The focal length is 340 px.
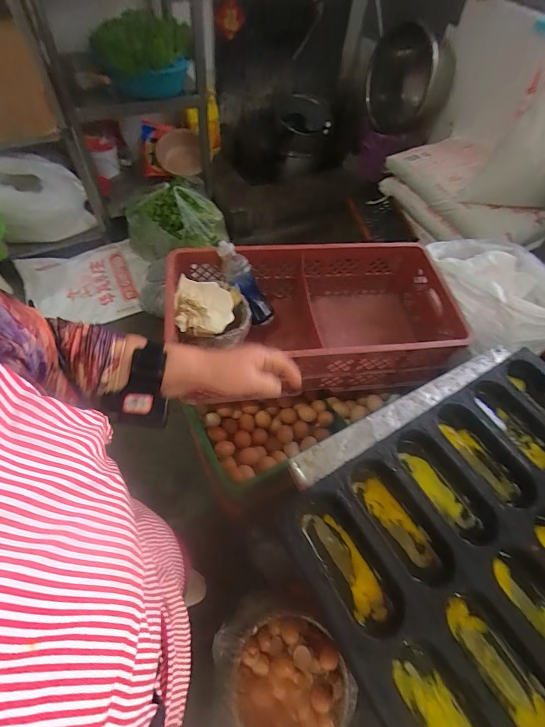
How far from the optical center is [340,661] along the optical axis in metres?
0.81

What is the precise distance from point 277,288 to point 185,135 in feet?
3.93

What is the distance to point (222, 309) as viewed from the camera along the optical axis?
0.79 metres

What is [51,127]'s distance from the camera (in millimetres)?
1218

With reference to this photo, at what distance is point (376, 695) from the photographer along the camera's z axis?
1.290ft

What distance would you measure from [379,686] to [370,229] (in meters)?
1.85

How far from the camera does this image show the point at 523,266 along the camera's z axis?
959 millimetres

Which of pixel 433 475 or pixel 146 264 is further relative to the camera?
pixel 146 264

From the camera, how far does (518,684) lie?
42.8cm

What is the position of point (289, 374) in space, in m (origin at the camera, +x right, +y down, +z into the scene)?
(0.023, 0.015, 0.460)

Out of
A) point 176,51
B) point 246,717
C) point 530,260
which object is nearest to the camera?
point 246,717

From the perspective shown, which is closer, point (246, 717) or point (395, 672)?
point (395, 672)

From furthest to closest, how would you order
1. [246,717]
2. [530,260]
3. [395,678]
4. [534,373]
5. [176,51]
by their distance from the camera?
[176,51]
[530,260]
[246,717]
[534,373]
[395,678]

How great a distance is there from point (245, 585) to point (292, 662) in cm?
26.1

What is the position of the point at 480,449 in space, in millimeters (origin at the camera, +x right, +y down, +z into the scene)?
(358, 148, 592)

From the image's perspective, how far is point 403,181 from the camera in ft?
5.53

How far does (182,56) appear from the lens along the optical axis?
4.323 feet

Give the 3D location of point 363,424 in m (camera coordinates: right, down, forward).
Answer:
(0.164, 0.110, 0.618)

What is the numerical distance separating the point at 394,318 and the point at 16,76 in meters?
1.39

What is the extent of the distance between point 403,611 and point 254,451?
1.542ft

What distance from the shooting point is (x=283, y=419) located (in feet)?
2.94

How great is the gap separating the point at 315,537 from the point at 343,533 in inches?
1.64

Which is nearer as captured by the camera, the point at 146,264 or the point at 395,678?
the point at 395,678
